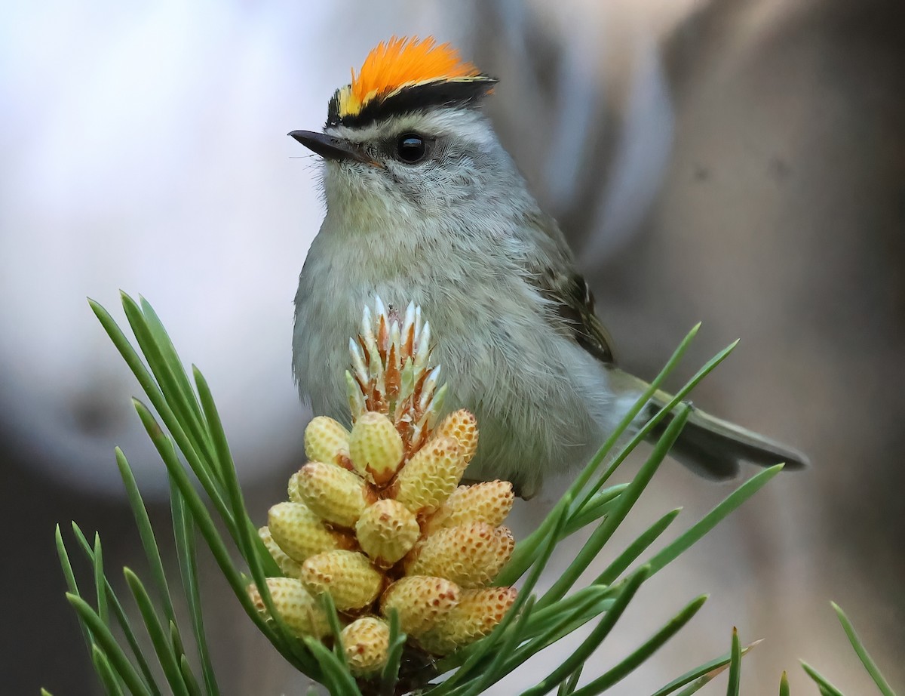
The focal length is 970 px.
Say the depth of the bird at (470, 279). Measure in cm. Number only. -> 10.0
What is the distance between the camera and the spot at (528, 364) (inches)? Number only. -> 3.9
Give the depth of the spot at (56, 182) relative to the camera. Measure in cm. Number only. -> 12.7
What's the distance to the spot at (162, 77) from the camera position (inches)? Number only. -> 5.1
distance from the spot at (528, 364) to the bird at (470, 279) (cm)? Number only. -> 1.1
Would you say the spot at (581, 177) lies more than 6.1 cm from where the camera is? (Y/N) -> Y
